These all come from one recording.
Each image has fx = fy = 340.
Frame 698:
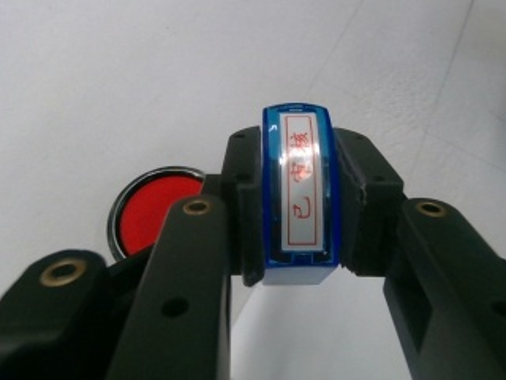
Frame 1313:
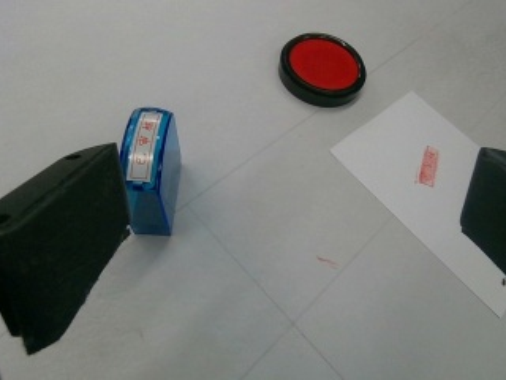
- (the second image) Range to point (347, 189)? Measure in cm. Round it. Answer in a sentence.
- From the lens, point (347, 189) is about 23 cm away.
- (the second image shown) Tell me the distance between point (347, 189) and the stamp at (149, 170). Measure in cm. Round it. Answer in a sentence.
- As the crow flies, point (347, 189) to the stamp at (149, 170) is 13 cm.
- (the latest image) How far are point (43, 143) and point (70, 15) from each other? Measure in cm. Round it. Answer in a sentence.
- Between point (43, 143) and point (70, 15), the distance is 12 cm.
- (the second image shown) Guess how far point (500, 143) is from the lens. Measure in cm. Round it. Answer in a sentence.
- Along the camera's viewing axis, point (500, 143) is 27 cm out.
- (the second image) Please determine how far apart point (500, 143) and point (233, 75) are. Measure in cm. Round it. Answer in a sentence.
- The direct distance between point (500, 143) and point (233, 75) works out to 22 cm.
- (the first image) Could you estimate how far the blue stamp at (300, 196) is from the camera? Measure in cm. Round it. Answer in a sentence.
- Measured from the camera, the blue stamp at (300, 196) is 10 cm away.
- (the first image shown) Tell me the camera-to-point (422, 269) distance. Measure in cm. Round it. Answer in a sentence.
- The camera sees point (422, 269) at a depth of 7 cm.
